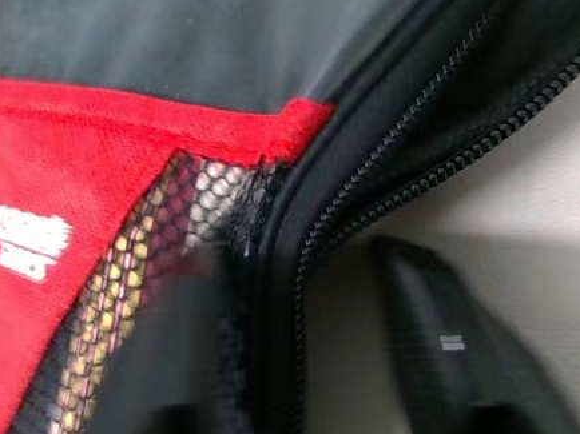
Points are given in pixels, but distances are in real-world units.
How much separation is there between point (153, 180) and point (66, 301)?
33 mm

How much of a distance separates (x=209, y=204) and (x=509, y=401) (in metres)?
0.057

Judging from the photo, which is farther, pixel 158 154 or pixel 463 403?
pixel 158 154

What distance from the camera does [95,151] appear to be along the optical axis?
0.361 ft

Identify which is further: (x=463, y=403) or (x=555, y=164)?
(x=555, y=164)

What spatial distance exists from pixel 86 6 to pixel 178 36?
0.033 metres

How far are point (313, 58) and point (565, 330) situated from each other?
6.2 cm

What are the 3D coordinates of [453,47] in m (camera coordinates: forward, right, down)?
(0.082, 0.025, -0.026)

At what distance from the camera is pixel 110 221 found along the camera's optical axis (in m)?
0.105

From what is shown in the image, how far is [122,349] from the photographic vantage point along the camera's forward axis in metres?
0.070

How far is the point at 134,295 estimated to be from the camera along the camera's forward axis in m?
0.101

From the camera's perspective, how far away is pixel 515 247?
0.096m

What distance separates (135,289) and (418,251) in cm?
5.3

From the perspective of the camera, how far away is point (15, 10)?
0.136 metres

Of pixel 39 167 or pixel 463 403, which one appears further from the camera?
pixel 39 167

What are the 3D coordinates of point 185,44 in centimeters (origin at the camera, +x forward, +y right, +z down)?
(11.0, -2.2, -3.7)

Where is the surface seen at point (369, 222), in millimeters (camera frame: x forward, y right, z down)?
(90, 13, 1)

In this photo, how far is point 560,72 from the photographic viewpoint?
0.083m

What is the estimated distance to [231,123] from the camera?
0.096m

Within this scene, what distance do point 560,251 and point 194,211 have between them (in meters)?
0.064

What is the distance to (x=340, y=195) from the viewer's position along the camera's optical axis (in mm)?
85
